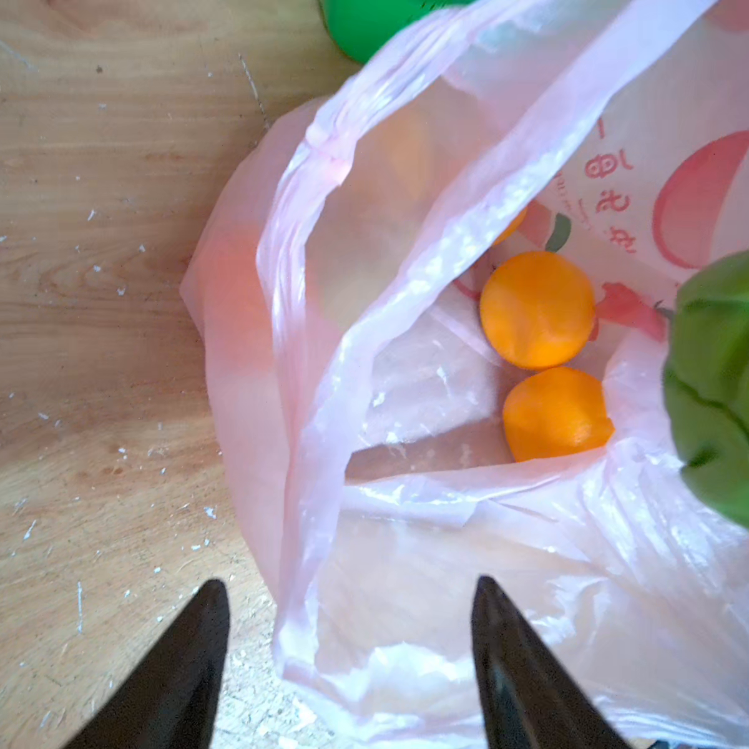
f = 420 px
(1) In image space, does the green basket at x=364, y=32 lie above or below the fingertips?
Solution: above
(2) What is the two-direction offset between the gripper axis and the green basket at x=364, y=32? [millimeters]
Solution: 17mm to the right, 150mm up
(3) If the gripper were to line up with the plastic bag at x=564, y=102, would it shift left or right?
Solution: right
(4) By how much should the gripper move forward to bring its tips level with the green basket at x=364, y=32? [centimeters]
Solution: 31.2cm
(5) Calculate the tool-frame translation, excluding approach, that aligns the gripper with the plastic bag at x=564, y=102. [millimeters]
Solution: 62mm to the right, 95mm up
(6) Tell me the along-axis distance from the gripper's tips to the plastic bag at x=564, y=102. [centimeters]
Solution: 7.2cm
